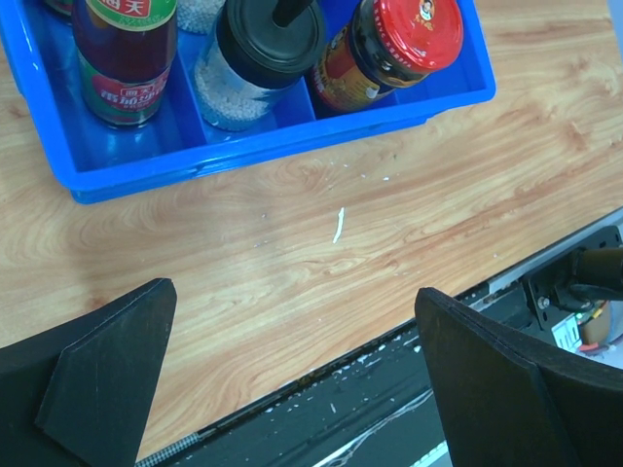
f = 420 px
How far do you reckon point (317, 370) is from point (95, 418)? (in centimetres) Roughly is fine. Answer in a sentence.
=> The actual distance between point (317, 370) and point (95, 418) is close to 29 cm.
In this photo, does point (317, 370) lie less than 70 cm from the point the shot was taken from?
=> Yes.
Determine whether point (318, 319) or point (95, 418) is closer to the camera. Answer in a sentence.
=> Of point (318, 319) and point (95, 418), the one in front from the camera's view is point (95, 418).
